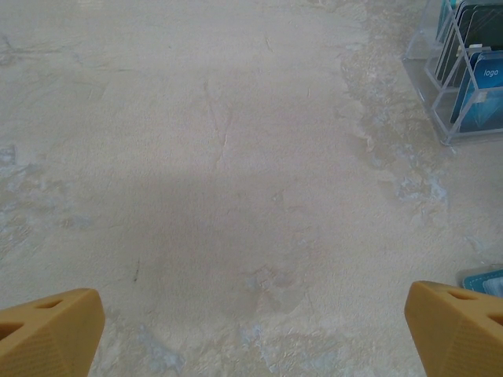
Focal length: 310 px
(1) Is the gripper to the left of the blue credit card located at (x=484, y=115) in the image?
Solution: yes
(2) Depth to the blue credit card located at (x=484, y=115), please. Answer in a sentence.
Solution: It's 24.1cm away.
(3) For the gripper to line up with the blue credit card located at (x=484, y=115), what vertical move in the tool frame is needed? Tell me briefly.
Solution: 1.7cm up in the wrist view.
